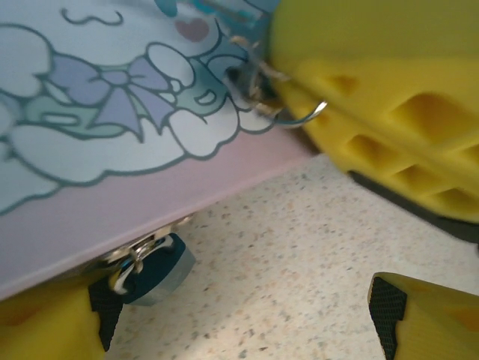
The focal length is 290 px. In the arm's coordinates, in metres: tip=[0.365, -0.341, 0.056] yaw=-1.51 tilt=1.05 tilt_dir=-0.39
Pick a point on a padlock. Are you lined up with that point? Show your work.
Padlock: pixel (154, 266)
Spot straight below the gripper: (184, 291)
Error right in the image ≈ -0.024 m
Error up in the image ≈ 0.005 m
Image right, in the arm's axes = (cos(yaw), sin(yaw)) = (cos(-1.51), sin(-1.51)) = (0.061, -0.998)
Image up, in the arm's axes = (-sin(yaw), cos(yaw)) = (0.998, 0.061)
Move = error right × image right + error up × image up = -0.024 × (0.061, -0.998) + 0.005 × (0.998, 0.061) = (0.004, 0.024) m
New position = tip + move = (0.365, -0.341) + (0.004, 0.024) = (0.369, -0.317) m
Length of the move = √(0.004² + 0.024²) = 0.024 m
Lined up (within 0.02 m)? 0.024 ≥ 0.02, so no
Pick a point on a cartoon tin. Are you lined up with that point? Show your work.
Cartoon tin: pixel (112, 112)
Spot straight below the gripper: (184, 291)
Error right in the image ≈ -0.053 m
Error up in the image ≈ 0.024 m
Image right, in the arm's axes = (cos(yaw), sin(yaw)) = (cos(-1.51), sin(-1.51)) = (0.061, -0.998)
Image up, in the arm's axes = (-sin(yaw), cos(yaw)) = (0.998, 0.061)
Move = error right × image right + error up × image up = -0.053 × (0.061, -0.998) + 0.024 × (0.998, 0.061) = (0.021, 0.054) m
New position = tip + move = (0.365, -0.341) + (0.021, 0.054) = (0.386, -0.287) m
Length of the move = √(0.021² + 0.054²) = 0.058 m
Lined up (within 0.02 m)? 0.058 ≥ 0.02, so no
